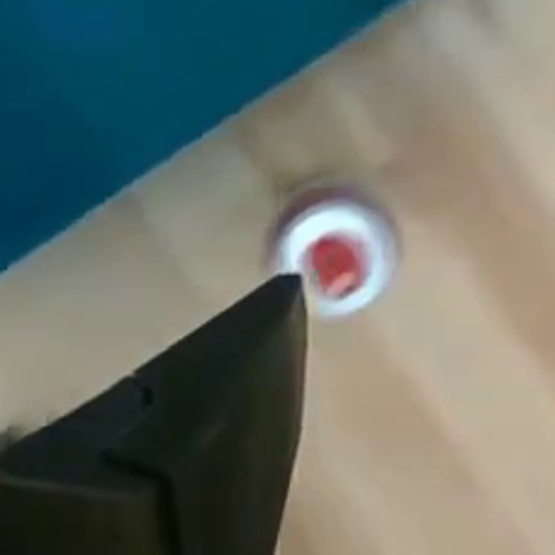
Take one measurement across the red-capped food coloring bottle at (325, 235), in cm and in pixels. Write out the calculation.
True size ≈ 4.6 cm
Opposite edges: (293, 201), (380, 293)
Size in the image = √((380 - 293)² + (293 - 201)²) = 127 px
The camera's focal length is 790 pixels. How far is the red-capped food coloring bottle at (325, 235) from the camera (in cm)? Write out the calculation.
Depth = focal length · true size / size in the image = 790 · 4.6 / 127 = 28.6 cm
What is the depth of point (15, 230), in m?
0.282
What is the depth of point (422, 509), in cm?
30.6
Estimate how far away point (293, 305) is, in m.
0.095
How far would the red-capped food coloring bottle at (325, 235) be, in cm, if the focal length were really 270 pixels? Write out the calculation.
Depth = focal length · true size / size in the image = 270 · 4.6 / 127 = 9.8 cm
